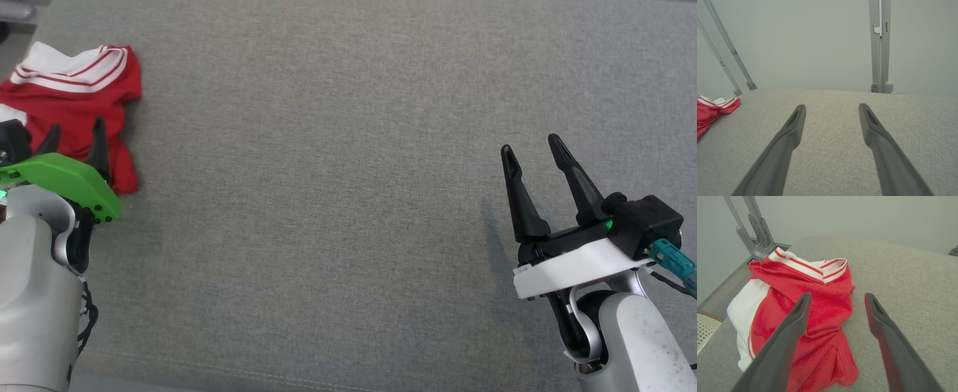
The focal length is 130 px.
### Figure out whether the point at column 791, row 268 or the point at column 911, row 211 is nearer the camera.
point at column 791, row 268

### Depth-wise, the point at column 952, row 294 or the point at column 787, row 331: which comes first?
point at column 787, row 331

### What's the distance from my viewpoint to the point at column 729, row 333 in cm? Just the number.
21.8

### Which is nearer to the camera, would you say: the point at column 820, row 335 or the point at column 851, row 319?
point at column 820, row 335

